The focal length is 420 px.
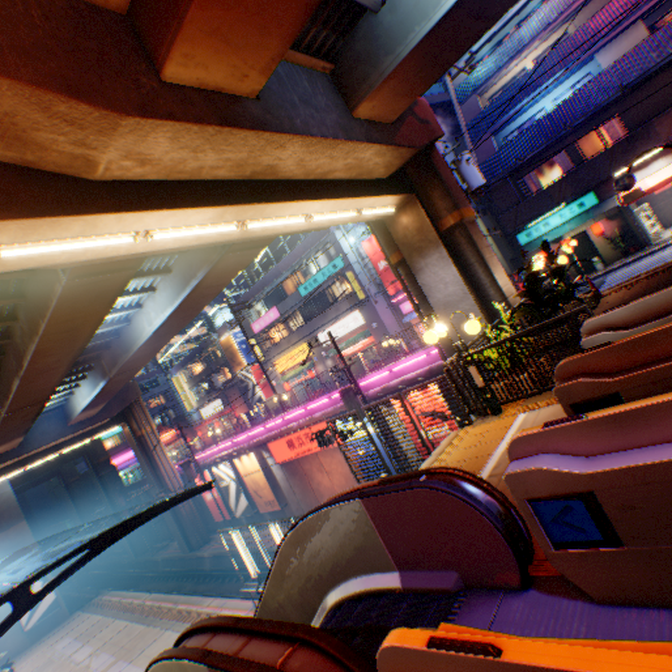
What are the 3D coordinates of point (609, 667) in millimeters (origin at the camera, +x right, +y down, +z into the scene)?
(781, 949, 1239)

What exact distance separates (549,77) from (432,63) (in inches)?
714

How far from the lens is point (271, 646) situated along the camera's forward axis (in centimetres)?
272

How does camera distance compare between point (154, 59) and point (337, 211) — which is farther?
point (337, 211)

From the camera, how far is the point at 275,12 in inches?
258

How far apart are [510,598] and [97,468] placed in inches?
2019

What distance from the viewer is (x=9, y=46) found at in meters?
4.99

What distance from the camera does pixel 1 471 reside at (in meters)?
28.8

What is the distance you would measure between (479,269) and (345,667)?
1388 cm

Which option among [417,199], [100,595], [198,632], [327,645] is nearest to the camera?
[327,645]

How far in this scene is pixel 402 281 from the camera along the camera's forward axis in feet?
55.6

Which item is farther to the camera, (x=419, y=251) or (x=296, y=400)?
(x=296, y=400)

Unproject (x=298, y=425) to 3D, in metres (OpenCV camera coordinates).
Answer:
(-2.37, 5.56, 25.95)

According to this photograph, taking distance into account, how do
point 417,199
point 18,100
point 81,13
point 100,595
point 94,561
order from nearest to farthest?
1. point 18,100
2. point 81,13
3. point 417,199
4. point 100,595
5. point 94,561

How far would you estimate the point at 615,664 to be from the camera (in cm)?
124

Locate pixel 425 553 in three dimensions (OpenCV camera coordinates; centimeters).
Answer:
(84, 205, 400)

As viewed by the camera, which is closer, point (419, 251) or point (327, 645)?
point (327, 645)

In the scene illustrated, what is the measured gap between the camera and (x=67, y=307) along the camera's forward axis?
12.5 m

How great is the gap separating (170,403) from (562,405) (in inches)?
2918

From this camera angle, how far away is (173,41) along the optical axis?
6.19 metres

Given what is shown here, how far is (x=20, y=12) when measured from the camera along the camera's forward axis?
17.3 feet

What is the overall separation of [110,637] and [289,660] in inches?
1242

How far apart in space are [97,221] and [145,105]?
198cm
